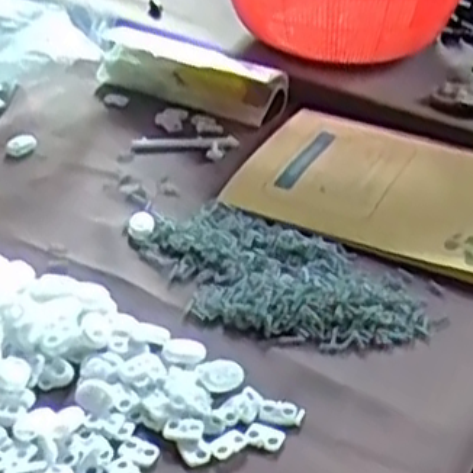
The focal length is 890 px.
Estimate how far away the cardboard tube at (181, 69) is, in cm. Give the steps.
Opposite edges: (104, 51), (286, 103)
Actual size ~ 14.8 cm
Size in the image = sqrt((286 - 104)**2 + (103 - 51)**2) = 189 px
Distance = focal length * actual size / size in the image = 890 * 14.8 / 189 = 69.7 cm
